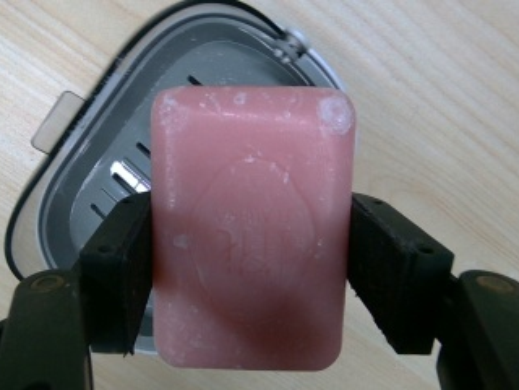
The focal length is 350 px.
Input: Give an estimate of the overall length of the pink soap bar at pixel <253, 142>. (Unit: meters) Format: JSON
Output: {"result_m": 0.068}
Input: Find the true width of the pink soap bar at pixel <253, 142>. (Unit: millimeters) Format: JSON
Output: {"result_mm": 47}
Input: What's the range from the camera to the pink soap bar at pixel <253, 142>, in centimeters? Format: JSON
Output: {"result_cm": 8.0}
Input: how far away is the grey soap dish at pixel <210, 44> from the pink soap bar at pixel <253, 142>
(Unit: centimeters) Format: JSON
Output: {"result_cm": 7.2}
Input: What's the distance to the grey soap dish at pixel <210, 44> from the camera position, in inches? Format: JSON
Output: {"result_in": 5.3}
